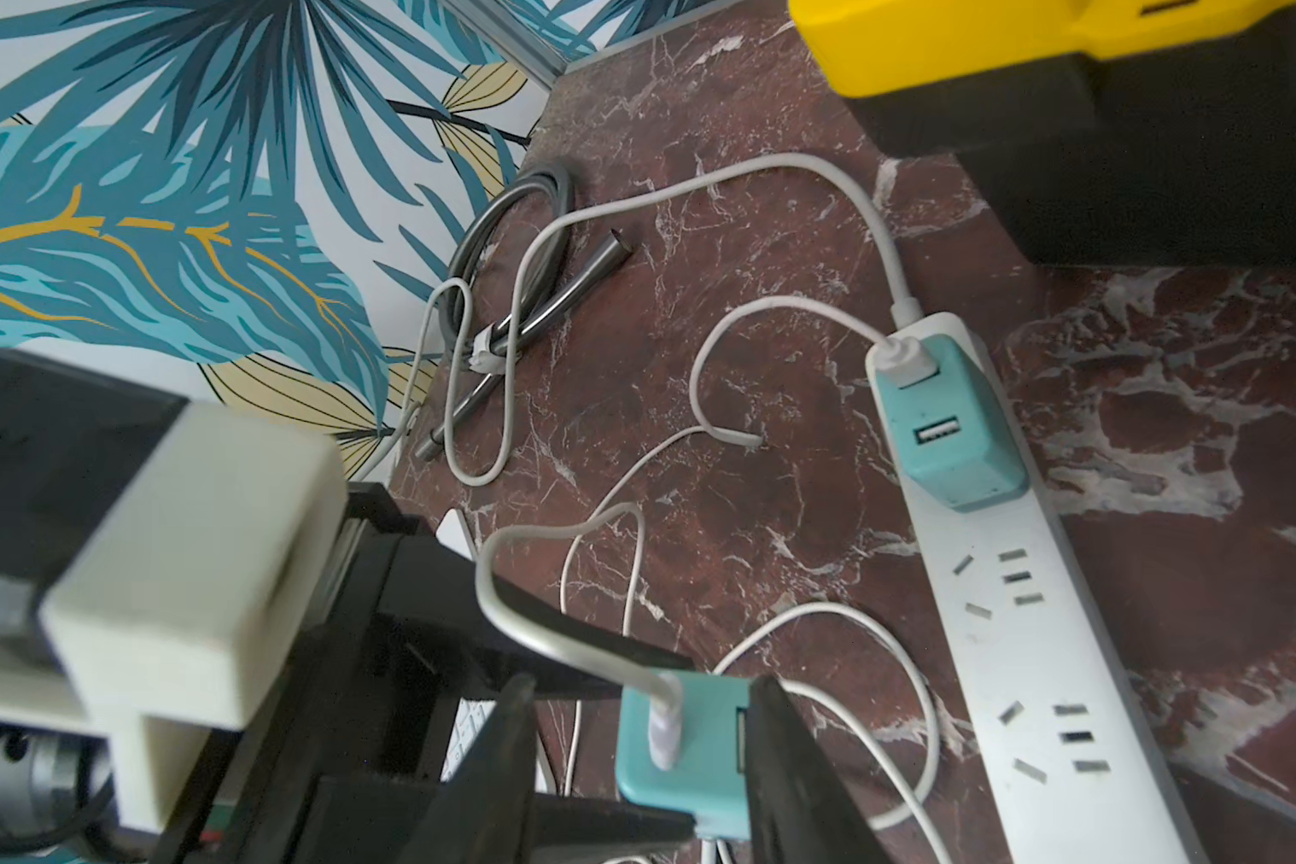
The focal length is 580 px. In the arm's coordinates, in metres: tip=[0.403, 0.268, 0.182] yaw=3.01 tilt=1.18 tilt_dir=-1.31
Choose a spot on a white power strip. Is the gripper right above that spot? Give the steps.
White power strip: pixel (1097, 826)
Spot straight below the gripper: (968, 737)
Gap right in the picture ≈ 0.034 m
Gap up in the picture ≈ -0.020 m
Picture right, in the arm's axes = (cos(yaw), sin(yaw)) = (cos(3.01), sin(3.01)) = (-0.991, 0.131)
Picture up, in the arm's axes = (-sin(yaw), cos(yaw)) = (-0.131, -0.991)
Move = gap right × picture right + gap up × picture up = 0.034 × (-0.991, 0.131) + (-0.020) × (-0.131, -0.991) = (-0.031, 0.024) m
Target = tip + move = (0.403, 0.268) + (-0.031, 0.024) = (0.372, 0.292) m
Distance to move = √((-0.031)² + 0.024²) = 0.039 m
Lined up (within 0.02 m)? 0.039 ≥ 0.02, so no
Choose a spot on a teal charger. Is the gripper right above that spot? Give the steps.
Teal charger: pixel (949, 428)
Spot straight below the gripper: (968, 737)
Gap right in the picture ≈ 0.037 m (measured parallel to the ground, though from here the point appears left of the landing spot)
Gap up in the picture ≈ 0.070 m
Picture right, in the arm's axes = (cos(yaw), sin(yaw)) = (cos(3.01), sin(3.01)) = (-0.991, 0.131)
Picture up, in the arm's axes = (-sin(yaw), cos(yaw)) = (-0.131, -0.991)
Move = gap right × picture right + gap up × picture up = 0.037 × (-0.991, 0.131) + 0.070 × (-0.131, -0.991) = (-0.046, -0.065) m
Target = tip + move = (0.403, 0.268) + (-0.046, -0.065) = (0.357, 0.203) m
Distance to move = √((-0.046)² + (-0.065)²) = 0.080 m
Lined up (within 0.02 m)? 0.080 ≥ 0.02, so no
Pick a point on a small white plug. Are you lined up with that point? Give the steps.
Small white plug: pixel (903, 359)
Spot straight below the gripper: (968, 737)
Gap right in the picture ≈ 0.034 m (measured parallel to the ground, though from here the point appears left of the landing spot)
Gap up in the picture ≈ 0.086 m
Picture right, in the arm's axes = (cos(yaw), sin(yaw)) = (cos(3.01), sin(3.01)) = (-0.991, 0.131)
Picture up, in the arm's axes = (-sin(yaw), cos(yaw)) = (-0.131, -0.991)
Move = gap right × picture right + gap up × picture up = 0.034 × (-0.991, 0.131) + 0.086 × (-0.131, -0.991) = (-0.045, -0.081) m
Target = tip + move = (0.403, 0.268) + (-0.045, -0.081) = (0.358, 0.187) m
Distance to move = √((-0.045)² + (-0.081)²) = 0.093 m
Lined up (within 0.02 m)? 0.093 ≥ 0.02, so no
